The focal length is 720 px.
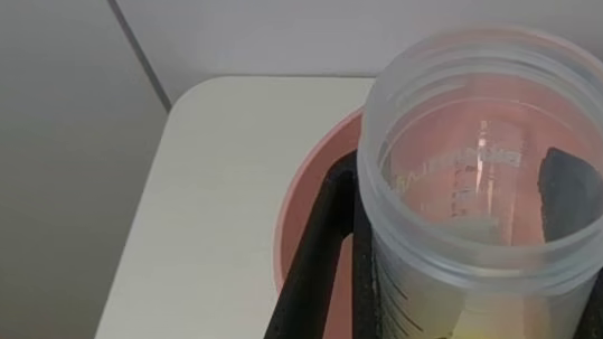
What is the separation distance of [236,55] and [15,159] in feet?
0.71

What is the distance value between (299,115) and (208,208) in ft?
0.23

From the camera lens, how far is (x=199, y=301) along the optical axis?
349 mm

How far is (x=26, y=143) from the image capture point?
517 millimetres

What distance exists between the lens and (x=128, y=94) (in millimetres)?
450

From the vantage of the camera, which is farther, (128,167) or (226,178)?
(128,167)

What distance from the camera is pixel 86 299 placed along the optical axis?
761 mm

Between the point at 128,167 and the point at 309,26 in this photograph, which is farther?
the point at 128,167

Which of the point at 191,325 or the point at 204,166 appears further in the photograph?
the point at 204,166

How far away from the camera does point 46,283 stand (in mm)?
740

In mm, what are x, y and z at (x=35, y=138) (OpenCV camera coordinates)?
(-174, -20, 510)

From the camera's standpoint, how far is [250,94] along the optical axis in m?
0.41

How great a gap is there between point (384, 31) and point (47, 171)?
29.2 cm

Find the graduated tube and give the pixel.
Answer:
[479,336]

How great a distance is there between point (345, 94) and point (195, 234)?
11.0 cm

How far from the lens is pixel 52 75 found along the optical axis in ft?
1.47

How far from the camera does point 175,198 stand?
0.39 metres

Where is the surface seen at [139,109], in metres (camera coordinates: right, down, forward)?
(-0.097, -0.037, 0.462)
